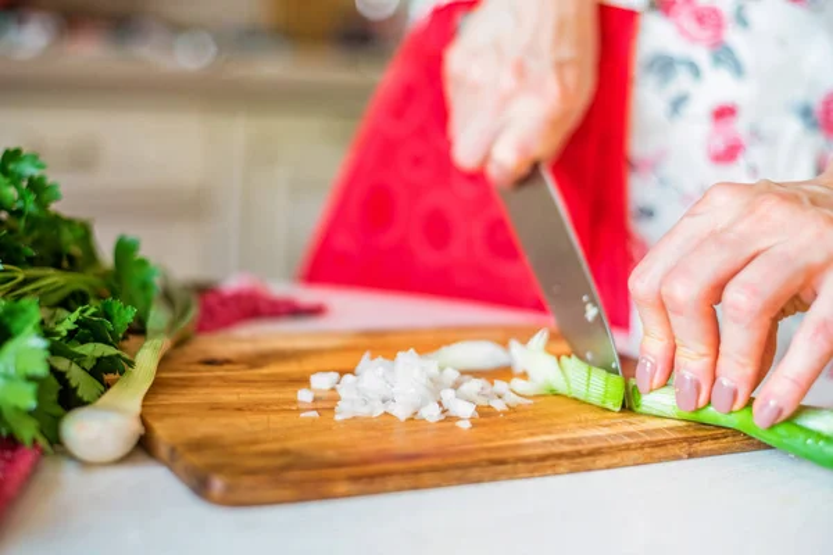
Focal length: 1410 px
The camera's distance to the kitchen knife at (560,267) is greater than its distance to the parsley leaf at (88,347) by 15 cm.
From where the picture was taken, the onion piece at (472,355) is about 78 cm away.
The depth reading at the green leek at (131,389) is 67 cm.
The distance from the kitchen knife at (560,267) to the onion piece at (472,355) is 8 cm.
